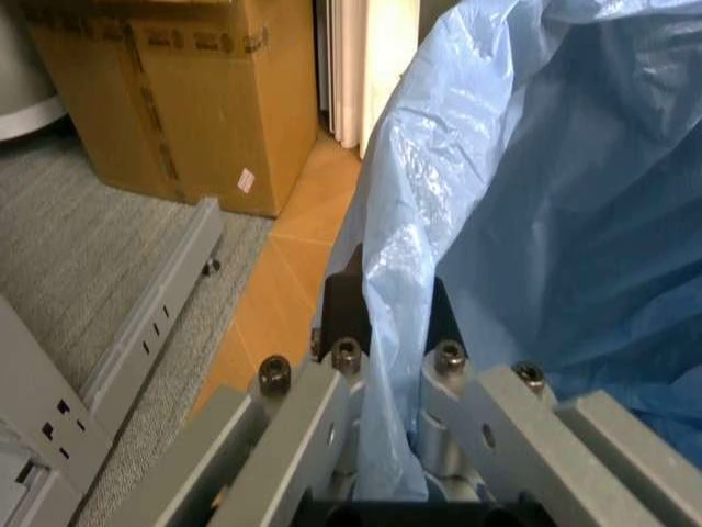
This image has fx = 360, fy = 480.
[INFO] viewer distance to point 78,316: 0.680m
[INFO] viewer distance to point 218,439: 0.074m
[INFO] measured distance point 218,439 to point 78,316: 0.785m
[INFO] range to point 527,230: 0.213m
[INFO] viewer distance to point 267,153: 0.762m
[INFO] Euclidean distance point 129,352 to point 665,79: 0.628m
